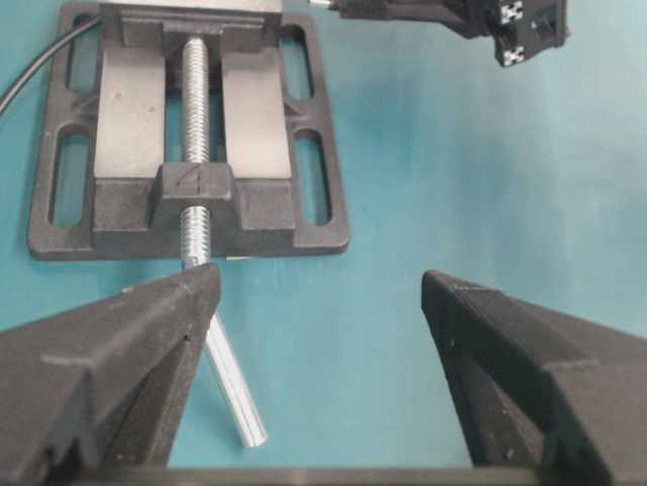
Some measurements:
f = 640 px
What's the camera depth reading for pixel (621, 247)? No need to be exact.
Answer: Its depth is about 379 millimeters.
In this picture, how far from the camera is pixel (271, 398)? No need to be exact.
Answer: Approximately 299 millimeters.
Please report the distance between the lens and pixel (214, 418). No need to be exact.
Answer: Around 291 millimeters.
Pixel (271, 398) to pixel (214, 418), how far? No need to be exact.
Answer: Approximately 27 millimeters.
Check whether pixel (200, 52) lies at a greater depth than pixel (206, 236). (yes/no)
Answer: yes
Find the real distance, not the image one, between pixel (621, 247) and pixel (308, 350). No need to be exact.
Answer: 201 millimeters
